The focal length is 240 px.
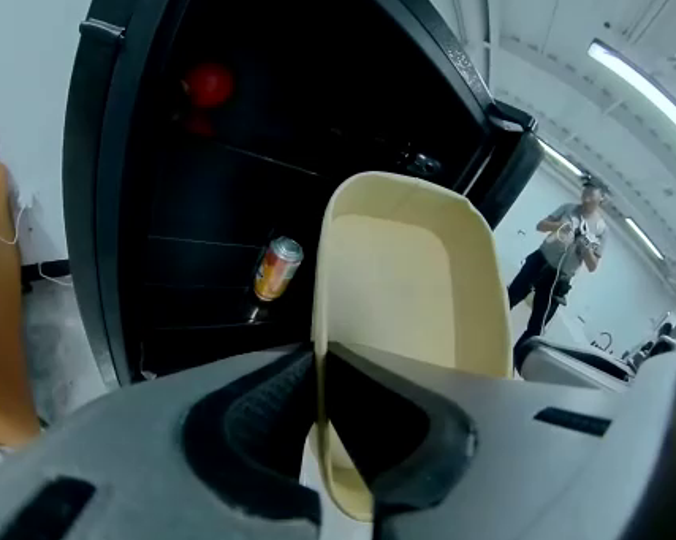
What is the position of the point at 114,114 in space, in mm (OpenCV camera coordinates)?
(-105, -69, 69)

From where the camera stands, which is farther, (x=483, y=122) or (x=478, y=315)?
(x=483, y=122)

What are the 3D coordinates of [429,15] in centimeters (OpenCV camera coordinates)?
(6.8, -16.7, 10.1)

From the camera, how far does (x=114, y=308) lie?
0.145 meters

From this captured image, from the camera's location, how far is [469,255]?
0.157 meters

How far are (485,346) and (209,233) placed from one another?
1.656 ft

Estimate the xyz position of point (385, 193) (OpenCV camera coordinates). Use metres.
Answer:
(0.030, -0.046, 0.141)

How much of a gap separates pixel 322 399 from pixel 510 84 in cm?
469.7

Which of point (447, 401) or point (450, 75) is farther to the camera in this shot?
point (450, 75)

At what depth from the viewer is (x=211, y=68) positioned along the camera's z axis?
221mm

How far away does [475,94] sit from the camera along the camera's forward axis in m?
0.176

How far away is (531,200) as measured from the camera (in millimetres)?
3934

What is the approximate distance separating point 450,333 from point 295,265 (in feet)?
0.961

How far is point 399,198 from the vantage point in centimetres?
14.5

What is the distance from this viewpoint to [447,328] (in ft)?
0.534

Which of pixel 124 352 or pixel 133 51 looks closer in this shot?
pixel 133 51

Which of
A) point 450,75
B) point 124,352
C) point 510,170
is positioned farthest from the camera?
point 510,170

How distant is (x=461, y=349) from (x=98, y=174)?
246 millimetres

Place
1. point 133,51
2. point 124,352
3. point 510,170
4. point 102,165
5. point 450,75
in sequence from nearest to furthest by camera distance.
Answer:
point 133,51
point 102,165
point 450,75
point 124,352
point 510,170

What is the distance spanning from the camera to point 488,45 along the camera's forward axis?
1932mm

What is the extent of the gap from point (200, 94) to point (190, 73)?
0.032m

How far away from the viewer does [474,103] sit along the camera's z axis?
183 millimetres

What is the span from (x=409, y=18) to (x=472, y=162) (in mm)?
194
